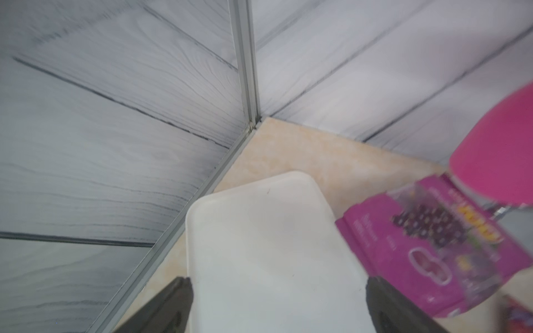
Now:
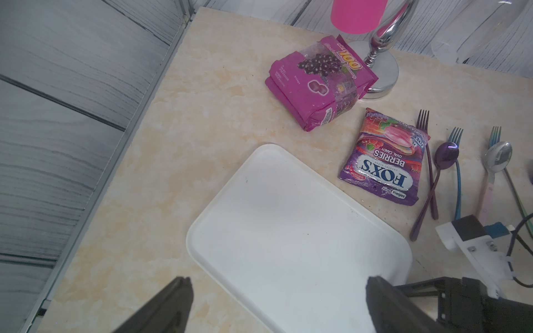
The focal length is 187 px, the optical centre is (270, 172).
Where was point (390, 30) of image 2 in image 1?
out of view
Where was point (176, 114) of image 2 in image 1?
[212, 255]
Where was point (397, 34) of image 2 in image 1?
out of view
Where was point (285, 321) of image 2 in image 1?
out of view
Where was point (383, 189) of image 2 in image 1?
out of view
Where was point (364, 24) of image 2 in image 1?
[524, 189]
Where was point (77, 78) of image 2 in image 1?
[113, 205]
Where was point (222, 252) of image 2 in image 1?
out of view
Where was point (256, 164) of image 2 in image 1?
out of view
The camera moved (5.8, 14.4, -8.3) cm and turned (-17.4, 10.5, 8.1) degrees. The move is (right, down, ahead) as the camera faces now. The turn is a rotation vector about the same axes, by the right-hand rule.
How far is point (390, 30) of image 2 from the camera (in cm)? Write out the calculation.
Same point in image 1: out of view, so can't triangulate
Estimated depth ≈ 32.3 cm
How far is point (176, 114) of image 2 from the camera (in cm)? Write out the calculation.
Same point in image 1: (212, 255)
Lens distortion: small, but non-square pixels can throw off triangulation
Estimated depth ≈ 35.1 cm
